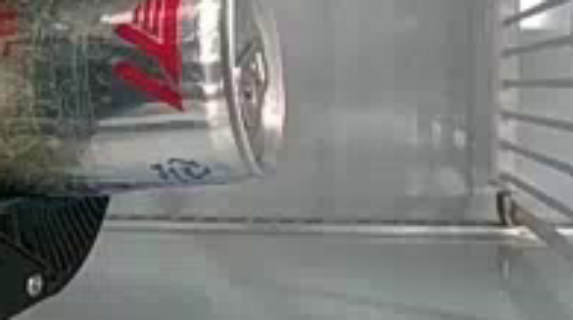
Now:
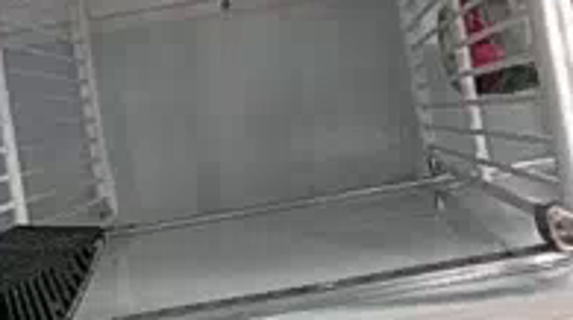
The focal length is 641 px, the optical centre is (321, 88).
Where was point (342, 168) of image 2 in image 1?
[367, 181]
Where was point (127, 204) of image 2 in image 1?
hidden
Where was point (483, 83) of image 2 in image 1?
out of view
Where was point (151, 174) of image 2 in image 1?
hidden
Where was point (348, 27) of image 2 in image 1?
out of view
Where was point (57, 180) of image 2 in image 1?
out of view
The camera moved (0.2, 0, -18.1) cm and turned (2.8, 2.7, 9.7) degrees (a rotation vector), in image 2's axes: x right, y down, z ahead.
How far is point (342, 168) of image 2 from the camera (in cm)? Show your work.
In image 1: (367, 181)
Lens distortion: small
Without the rotation = (367, 181) rotated by (-2.8, -2.7, -9.7) degrees = (355, 206)
Shift in y = 206 − 168 = 38 px
Pixels from centre = 206 − 88 = 118 px
Depth = (focal length × move down − pixels from centre × move ahead) ÷ shift = (641 × 0 − 118 × (-18.1)) ÷ 38 = (0 − (-2135.8)) ÷ 38 = 2135.8 ÷ 38 = 56.2 cm
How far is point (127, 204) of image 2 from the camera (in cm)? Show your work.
In image 1: hidden, so can't triangulate
Estimated depth ≈ 56.3 cm
